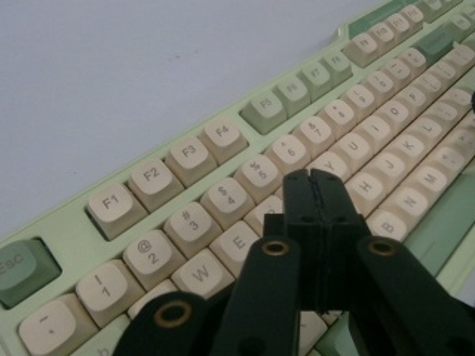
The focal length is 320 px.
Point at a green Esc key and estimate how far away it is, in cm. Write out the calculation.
Pixel: (20, 269)
Edges: (5, 248), (34, 291)
Apparent size = √((34 - 5)² + (291 - 248)²) = 52 px
Physical size ≈ 1.8 cm
Distance = focal length × physical size / apparent size = 320 × 1.8 / 52 = 11.1 cm
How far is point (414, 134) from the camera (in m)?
0.17
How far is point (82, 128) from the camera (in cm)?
19.6
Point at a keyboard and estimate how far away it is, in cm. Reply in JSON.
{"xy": [362, 114], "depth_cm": 17.6}
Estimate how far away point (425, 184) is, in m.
0.15
